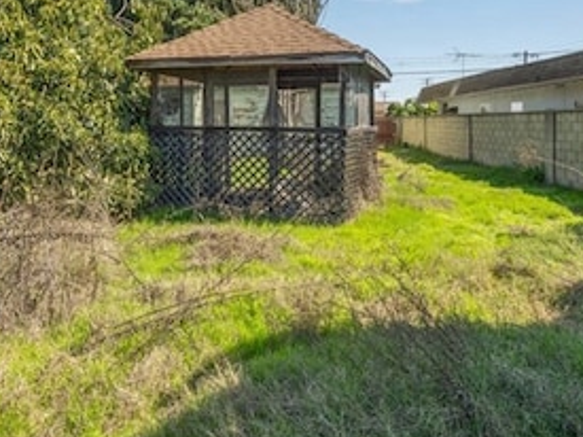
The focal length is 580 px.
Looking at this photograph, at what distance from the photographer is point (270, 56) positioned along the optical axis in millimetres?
8089

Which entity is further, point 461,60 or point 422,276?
point 461,60

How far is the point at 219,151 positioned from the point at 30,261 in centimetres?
474

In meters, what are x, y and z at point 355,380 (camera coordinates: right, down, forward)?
(0.29, 0.77, 3.04)

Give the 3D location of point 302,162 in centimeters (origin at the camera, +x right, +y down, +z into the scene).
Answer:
(12, -84, 828)

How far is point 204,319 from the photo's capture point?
4.06 meters

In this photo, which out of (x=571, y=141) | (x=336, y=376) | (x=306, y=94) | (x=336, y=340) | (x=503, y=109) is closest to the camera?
(x=336, y=376)

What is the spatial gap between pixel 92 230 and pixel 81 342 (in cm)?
129

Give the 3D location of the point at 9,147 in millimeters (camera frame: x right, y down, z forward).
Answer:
(-3684, -932, 7169)

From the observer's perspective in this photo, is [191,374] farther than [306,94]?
No

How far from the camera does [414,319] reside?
3629mm

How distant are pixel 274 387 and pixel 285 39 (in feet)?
22.0

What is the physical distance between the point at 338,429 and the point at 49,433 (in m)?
1.35

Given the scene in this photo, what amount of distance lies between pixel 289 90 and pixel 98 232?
7.92 metres

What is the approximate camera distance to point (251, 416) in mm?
2830

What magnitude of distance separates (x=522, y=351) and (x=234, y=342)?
5.42 ft

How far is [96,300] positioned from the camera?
442 cm

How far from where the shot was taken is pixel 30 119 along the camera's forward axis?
724cm

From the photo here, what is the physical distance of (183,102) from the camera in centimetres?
1098

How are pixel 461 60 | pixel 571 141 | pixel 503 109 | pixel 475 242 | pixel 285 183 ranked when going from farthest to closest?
1. pixel 461 60
2. pixel 503 109
3. pixel 571 141
4. pixel 285 183
5. pixel 475 242

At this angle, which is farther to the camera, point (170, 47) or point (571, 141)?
point (571, 141)

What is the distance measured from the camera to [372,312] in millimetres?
3758

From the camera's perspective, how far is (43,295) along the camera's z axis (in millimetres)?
4039
